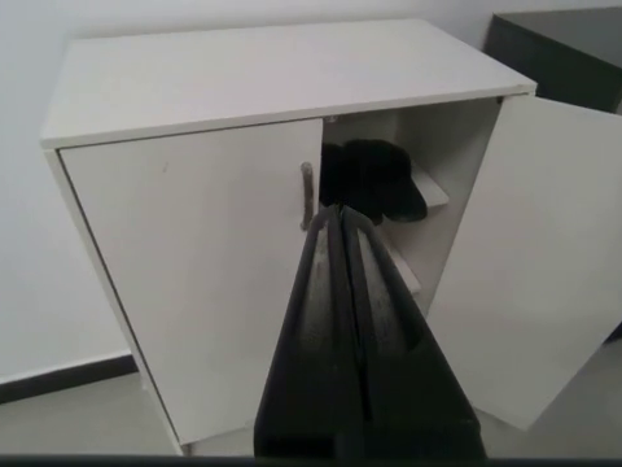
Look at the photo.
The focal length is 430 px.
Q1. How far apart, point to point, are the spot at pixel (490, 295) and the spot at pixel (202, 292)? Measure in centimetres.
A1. Approx. 40.6 cm.

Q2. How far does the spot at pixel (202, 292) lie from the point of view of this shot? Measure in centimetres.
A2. Approx. 48.1 cm.

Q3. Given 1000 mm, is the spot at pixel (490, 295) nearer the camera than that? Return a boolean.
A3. True

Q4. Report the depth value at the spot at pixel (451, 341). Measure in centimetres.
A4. Approx. 71.1 cm.

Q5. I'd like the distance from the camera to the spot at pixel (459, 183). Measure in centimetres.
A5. Approx. 57.5 cm.

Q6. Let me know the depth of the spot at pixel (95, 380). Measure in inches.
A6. Approx. 35.5 in.

